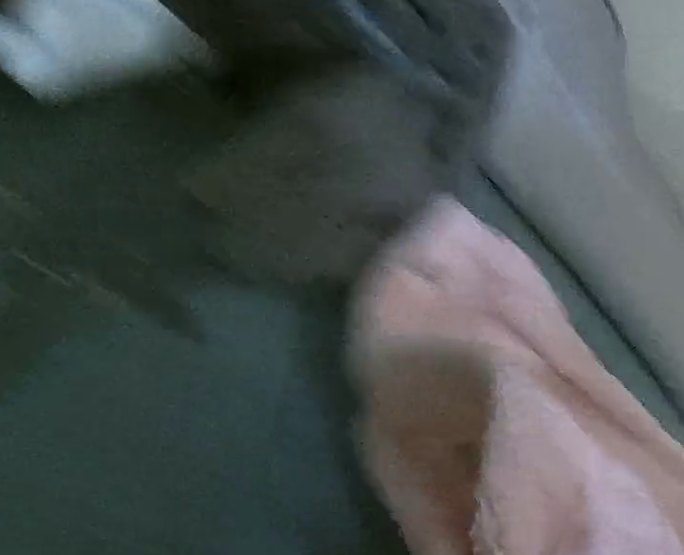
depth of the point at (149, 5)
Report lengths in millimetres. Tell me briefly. The z-distance from the camera to the point at (149, 5) is 239 millimetres.
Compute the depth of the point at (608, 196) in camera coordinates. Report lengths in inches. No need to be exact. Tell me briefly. In this image, the depth of the point at (608, 196) is roughly 22 inches.
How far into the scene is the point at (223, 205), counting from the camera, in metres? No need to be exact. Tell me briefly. In camera coordinates, the point at (223, 205) has a depth of 0.26 metres.
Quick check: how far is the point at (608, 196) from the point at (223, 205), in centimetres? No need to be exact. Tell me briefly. The point at (608, 196) and the point at (223, 205) are 44 centimetres apart.
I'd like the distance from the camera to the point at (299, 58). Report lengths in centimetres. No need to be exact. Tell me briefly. The distance between the lens and the point at (299, 58) is 33 centimetres.
